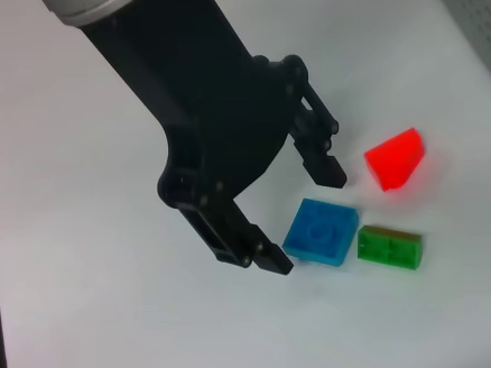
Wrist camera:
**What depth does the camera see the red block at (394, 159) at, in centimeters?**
36.4 centimeters

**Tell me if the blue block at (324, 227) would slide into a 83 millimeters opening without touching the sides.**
yes

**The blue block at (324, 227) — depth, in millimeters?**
359 millimeters

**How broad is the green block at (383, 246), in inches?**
0.7 inches

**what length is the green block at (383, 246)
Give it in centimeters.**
3.2 centimeters

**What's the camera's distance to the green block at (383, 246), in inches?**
13.5 inches

